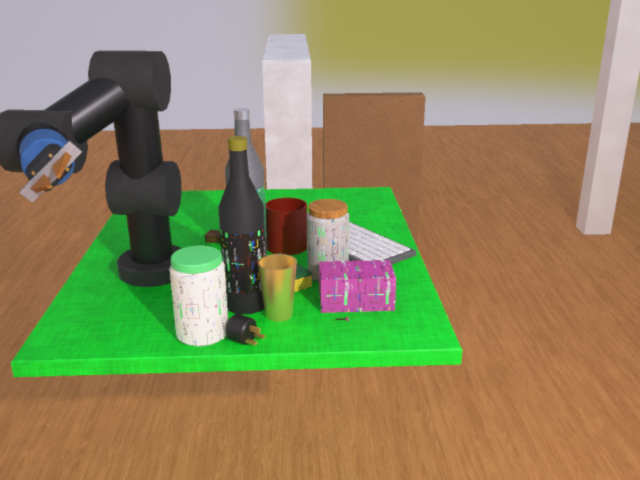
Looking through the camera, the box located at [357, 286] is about 1148 millimeters away.
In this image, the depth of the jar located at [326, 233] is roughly 1221 millimeters.
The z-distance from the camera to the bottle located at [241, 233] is 1102 millimeters.
